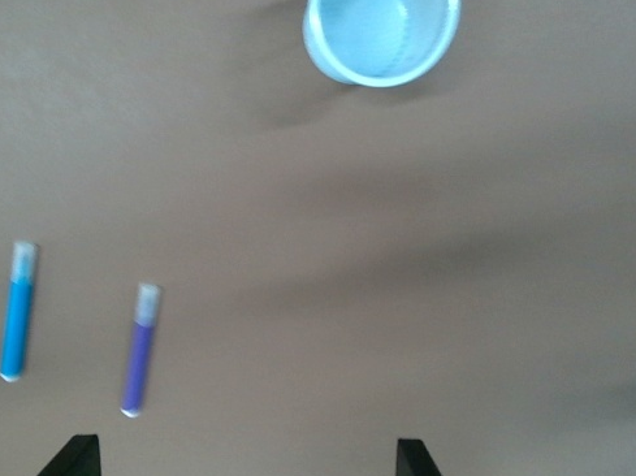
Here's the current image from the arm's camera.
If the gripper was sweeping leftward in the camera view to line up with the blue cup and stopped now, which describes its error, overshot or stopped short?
overshot
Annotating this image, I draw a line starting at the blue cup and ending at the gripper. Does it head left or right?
left
